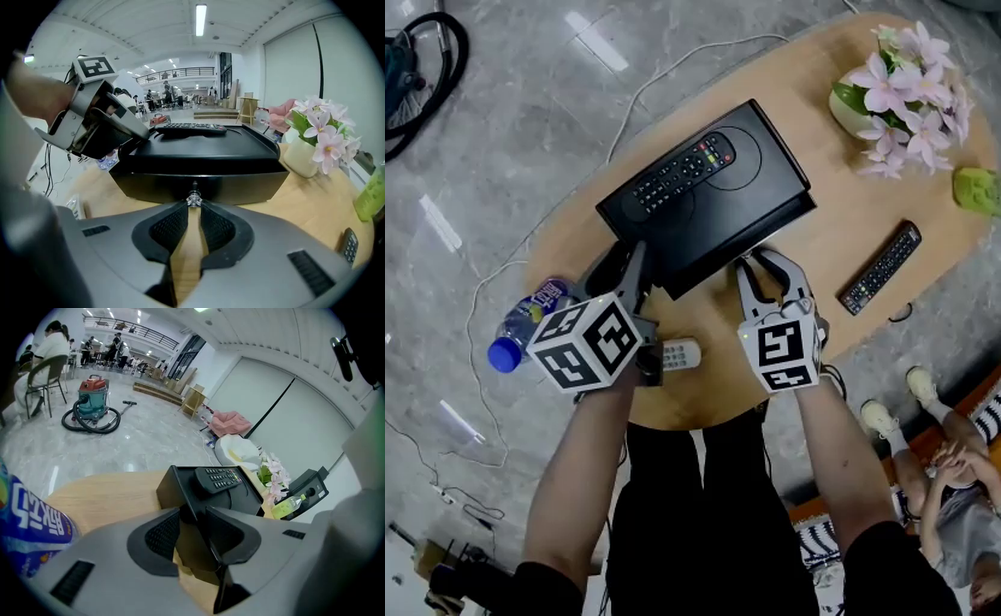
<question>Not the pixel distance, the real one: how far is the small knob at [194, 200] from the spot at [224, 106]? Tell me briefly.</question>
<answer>Looks like 5.0 meters.</answer>
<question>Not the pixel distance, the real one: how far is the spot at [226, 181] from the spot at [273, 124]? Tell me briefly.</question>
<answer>Looks like 1.8 meters.</answer>
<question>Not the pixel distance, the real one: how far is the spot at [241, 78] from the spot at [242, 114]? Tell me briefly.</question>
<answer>Looks like 2.1 meters.</answer>
